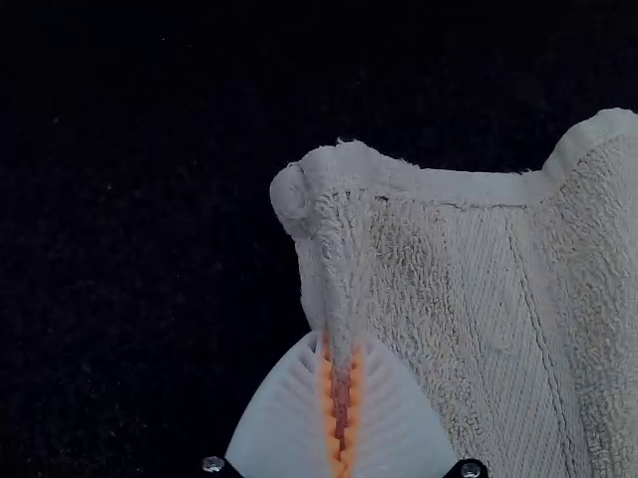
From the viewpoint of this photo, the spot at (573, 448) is 118 millimeters away.
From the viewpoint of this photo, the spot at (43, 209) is 120 millimeters away.
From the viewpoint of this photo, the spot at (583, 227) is 131 millimeters away.
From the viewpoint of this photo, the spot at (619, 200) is 124 millimeters away.
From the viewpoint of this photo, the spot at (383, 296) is 127 millimeters away.
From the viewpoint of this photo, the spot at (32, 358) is 106 millimeters away.
